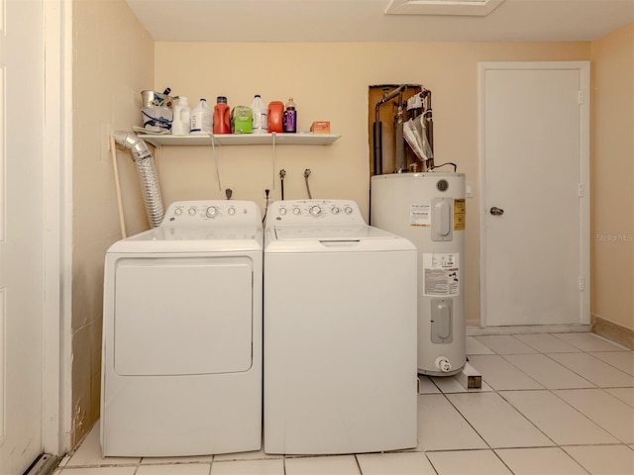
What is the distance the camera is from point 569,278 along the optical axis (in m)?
3.14

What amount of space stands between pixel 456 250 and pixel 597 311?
1.71 meters

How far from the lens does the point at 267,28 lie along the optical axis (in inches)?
106

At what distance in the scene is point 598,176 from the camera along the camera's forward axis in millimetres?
3082

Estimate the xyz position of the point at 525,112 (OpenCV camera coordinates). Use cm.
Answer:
(156, -94, 307)

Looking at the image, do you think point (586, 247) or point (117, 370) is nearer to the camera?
point (117, 370)

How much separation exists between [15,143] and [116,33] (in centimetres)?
106

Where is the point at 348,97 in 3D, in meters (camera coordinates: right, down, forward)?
(0.23, -1.02, 2.97)

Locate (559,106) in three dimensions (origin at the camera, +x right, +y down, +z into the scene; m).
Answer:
(1.82, -0.99, 3.08)

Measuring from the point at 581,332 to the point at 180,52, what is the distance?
3623 millimetres

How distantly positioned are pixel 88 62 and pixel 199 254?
1030 millimetres

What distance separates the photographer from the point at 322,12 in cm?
250

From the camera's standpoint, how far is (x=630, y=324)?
9.30ft

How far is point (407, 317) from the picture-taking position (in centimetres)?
168

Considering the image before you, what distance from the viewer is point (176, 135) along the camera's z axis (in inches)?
103

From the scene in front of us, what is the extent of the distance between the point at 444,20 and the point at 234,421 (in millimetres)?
2625

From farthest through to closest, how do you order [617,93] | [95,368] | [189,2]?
[617,93] → [189,2] → [95,368]

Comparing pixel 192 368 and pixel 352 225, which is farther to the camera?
pixel 352 225

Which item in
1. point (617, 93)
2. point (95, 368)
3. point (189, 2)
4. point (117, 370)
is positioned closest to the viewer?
point (117, 370)

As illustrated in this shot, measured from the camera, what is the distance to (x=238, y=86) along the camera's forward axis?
2898 millimetres

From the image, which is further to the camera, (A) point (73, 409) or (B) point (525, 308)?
(B) point (525, 308)

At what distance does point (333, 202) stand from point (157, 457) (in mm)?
1591

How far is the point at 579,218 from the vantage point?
3.13m
